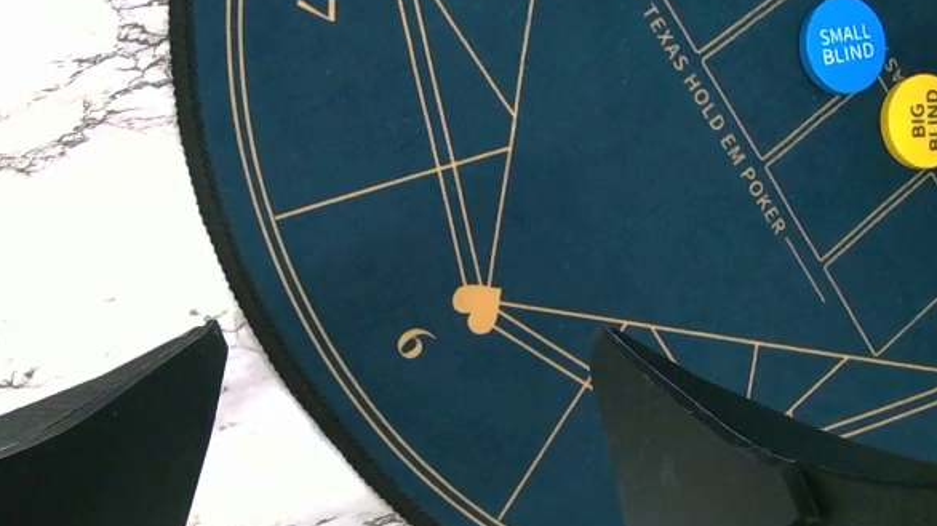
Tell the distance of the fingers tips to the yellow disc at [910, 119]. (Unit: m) 0.331 m
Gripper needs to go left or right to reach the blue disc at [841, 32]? right
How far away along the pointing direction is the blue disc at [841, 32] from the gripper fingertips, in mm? 215 mm
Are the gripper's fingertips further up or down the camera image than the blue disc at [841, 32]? down
